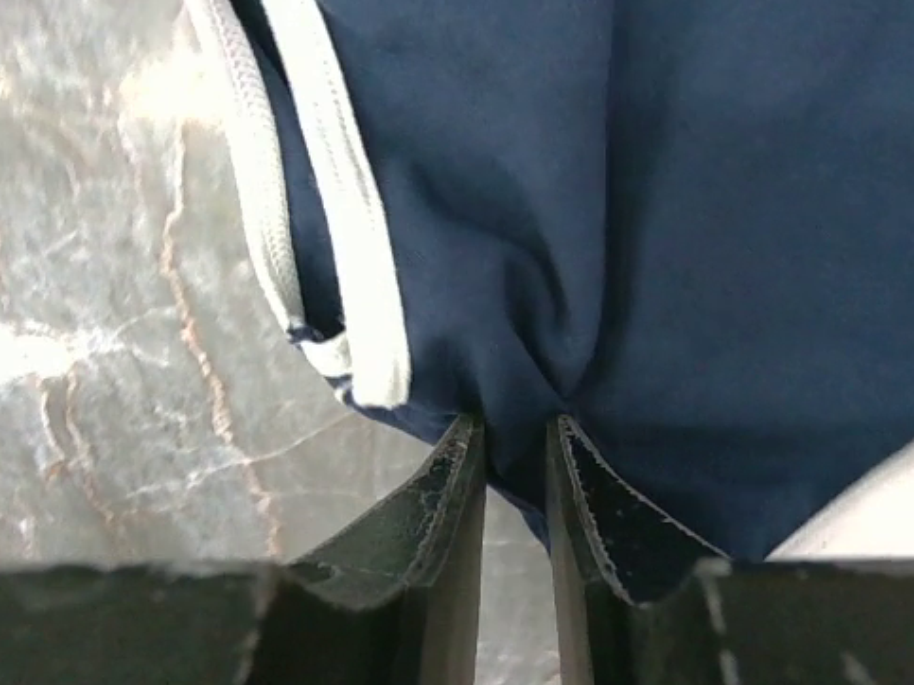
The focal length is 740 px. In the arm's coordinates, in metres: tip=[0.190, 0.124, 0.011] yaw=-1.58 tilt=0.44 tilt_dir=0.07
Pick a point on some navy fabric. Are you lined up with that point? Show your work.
Navy fabric: pixel (752, 159)
Spot straight below the gripper: (514, 434)
Error right in the image: about 0.042 m
Error up in the image: about 0.054 m
Image right, in the arm's axes = (cos(yaw), sin(yaw)) = (cos(-1.58), sin(-1.58)) = (-0.009, -1.000)
Image up, in the arm's axes = (-sin(yaw), cos(yaw)) = (1.000, -0.009)
Move = error right * image right + error up * image up = 0.042 * (-0.009, -1.000) + 0.054 * (1.000, -0.009) = (0.054, -0.042) m
Goal = tip + move = (0.190, 0.124) + (0.054, -0.042) = (0.244, 0.082) m
Length of the move = sqrt(0.054^2 + (-0.042)^2) = 0.068 m
Lined up (within 0.02 m)? 0.068 >= 0.02, so no
